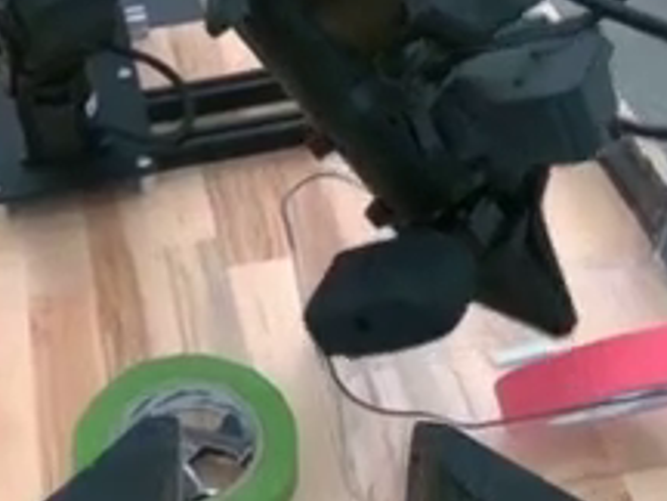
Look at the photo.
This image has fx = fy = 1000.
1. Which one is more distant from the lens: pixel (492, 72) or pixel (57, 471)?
Pixel (57, 471)
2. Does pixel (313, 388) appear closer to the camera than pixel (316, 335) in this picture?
No
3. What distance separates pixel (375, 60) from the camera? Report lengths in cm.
39.4 cm
